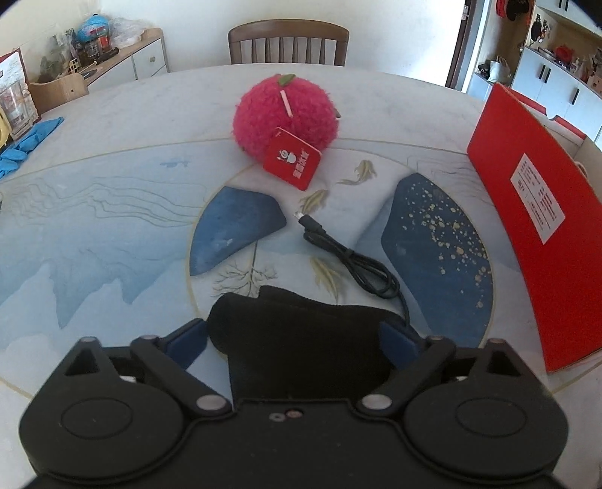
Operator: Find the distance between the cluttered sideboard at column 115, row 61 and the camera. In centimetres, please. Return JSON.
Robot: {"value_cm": 55.1}
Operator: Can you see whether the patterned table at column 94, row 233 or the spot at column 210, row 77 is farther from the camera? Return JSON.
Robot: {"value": "spot at column 210, row 77"}
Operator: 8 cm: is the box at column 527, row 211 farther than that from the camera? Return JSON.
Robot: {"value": true}
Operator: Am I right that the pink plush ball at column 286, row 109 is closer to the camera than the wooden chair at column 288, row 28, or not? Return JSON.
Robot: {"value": true}
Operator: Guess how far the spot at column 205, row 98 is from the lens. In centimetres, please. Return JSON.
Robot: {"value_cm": 35.2}
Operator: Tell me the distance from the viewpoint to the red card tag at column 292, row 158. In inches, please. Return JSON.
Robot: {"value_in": 8.5}
